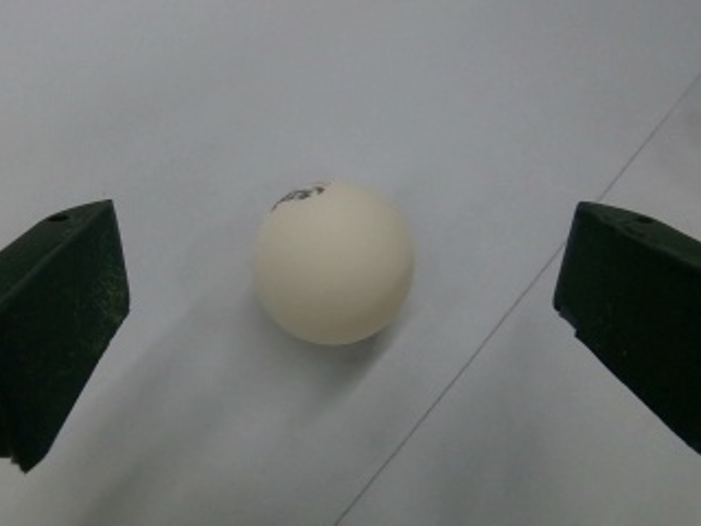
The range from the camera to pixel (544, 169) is 165 millimeters.
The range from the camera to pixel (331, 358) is 129 millimeters.
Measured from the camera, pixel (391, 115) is 162 millimeters away.
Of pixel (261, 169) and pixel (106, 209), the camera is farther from pixel (261, 169).
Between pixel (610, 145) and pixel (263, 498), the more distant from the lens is pixel (610, 145).
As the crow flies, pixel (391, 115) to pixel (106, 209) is 106 millimeters.
